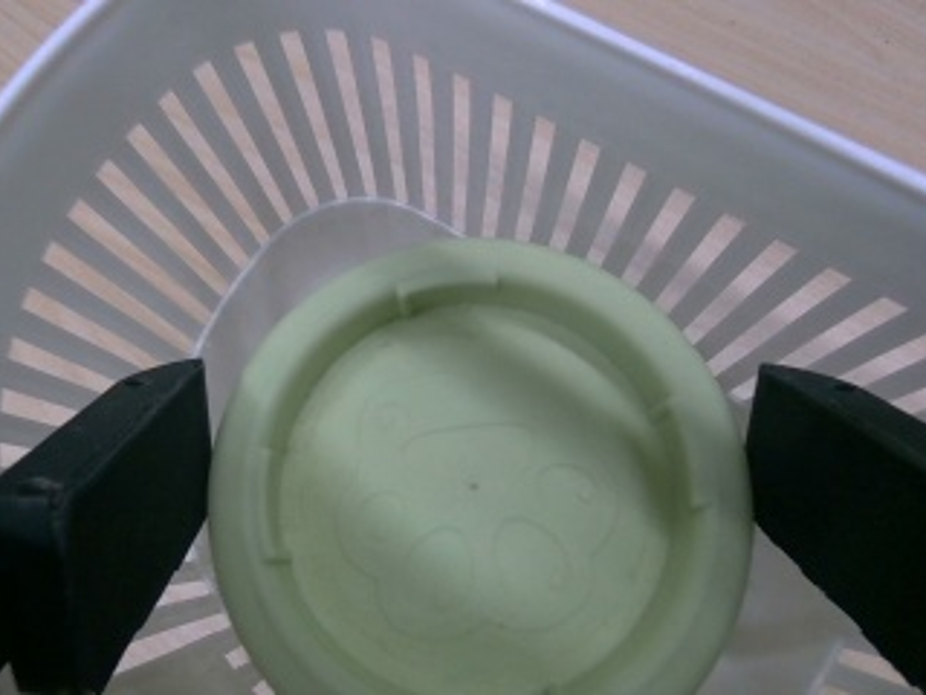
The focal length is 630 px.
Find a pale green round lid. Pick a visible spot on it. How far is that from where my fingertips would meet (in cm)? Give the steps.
Where the fingertips would meet: pixel (471, 383), depth: about 11.2 cm
Pale green round lid: pixel (478, 499), depth: about 8.0 cm
Ahead = object depth - fingertip depth = 8.0 - 11.2 = -3.2 cm
Right of the fingertips: about -0.2 cm
Down from the fingertips: about 1.3 cm
Total distance = sqrt(ahead^2 + right^2 + down^2) = sqrt((-3.2)^2 + (-0.2)^2 + 1.3^2) = 3.5 cm
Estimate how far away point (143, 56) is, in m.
0.099
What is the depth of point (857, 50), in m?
0.200
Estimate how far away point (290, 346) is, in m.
0.085
